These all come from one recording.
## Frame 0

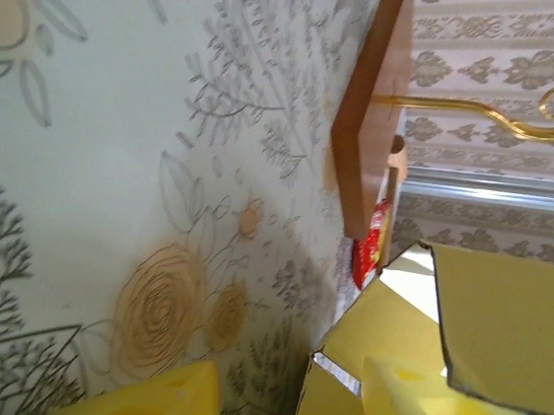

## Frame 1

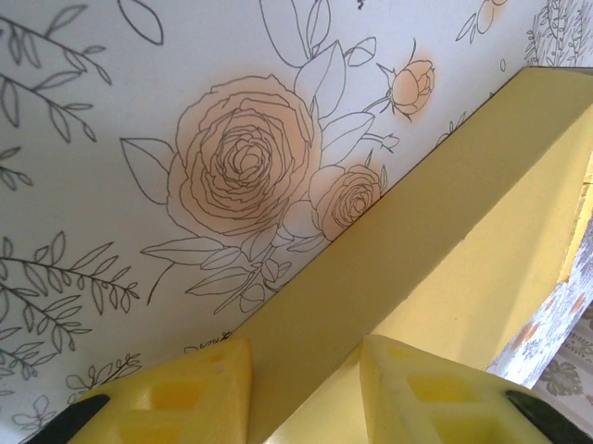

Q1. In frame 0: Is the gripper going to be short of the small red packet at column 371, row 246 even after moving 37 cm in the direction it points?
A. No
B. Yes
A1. A

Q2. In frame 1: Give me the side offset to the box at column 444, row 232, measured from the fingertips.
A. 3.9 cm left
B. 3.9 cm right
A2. B

